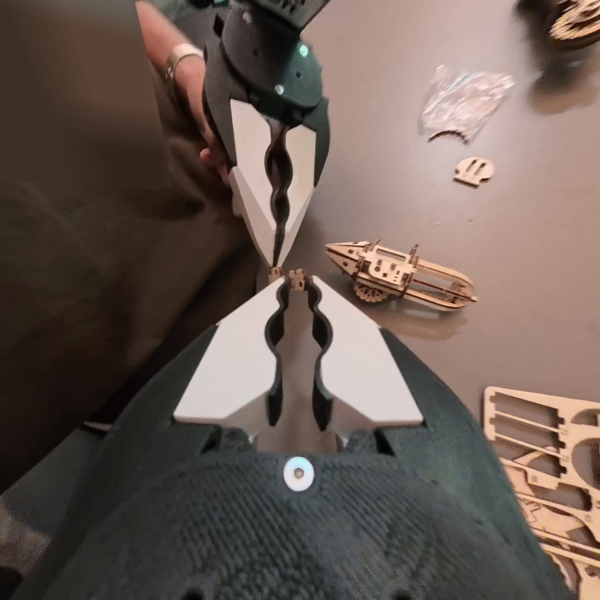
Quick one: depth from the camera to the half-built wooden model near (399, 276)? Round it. approximately 0.18 meters
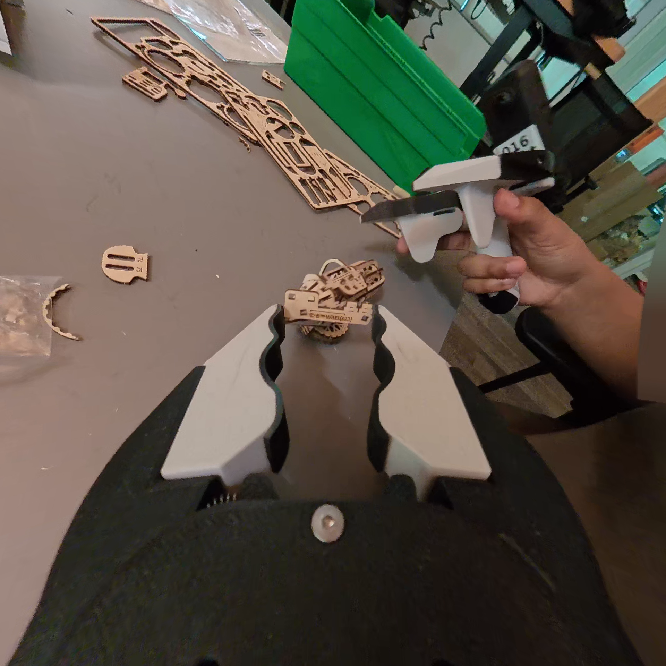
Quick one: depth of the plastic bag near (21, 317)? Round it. approximately 0.13 meters
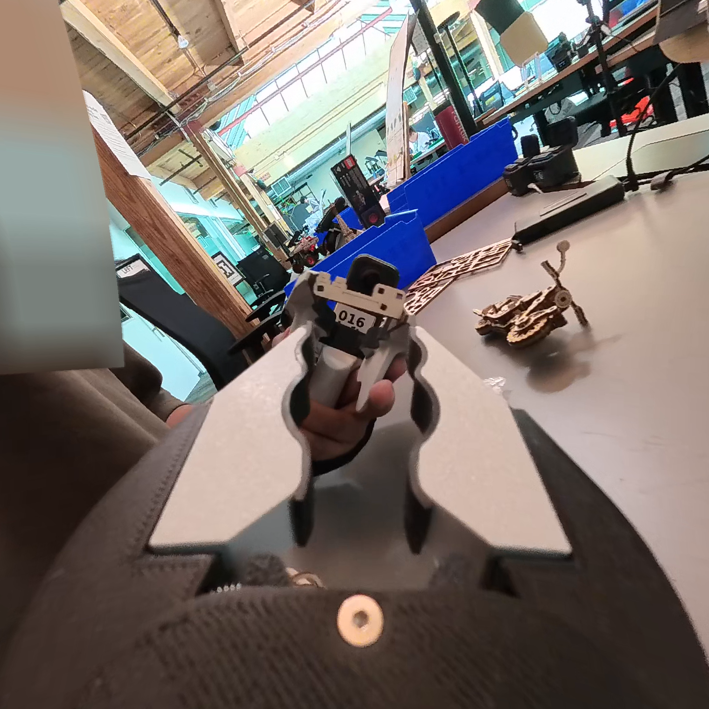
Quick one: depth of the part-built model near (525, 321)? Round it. approximately 0.28 meters
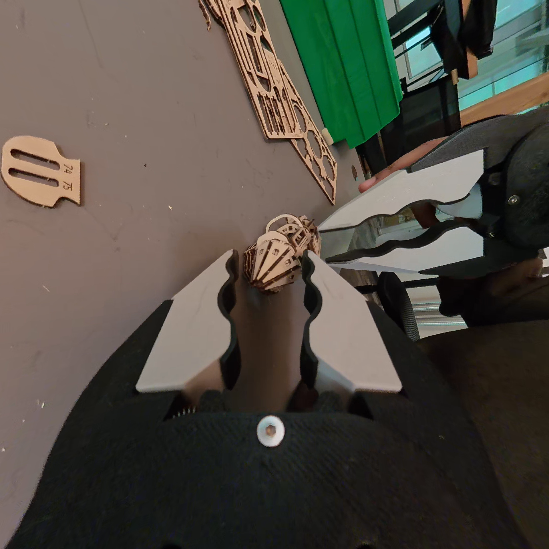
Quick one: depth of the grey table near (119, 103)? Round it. approximately 0.12 meters
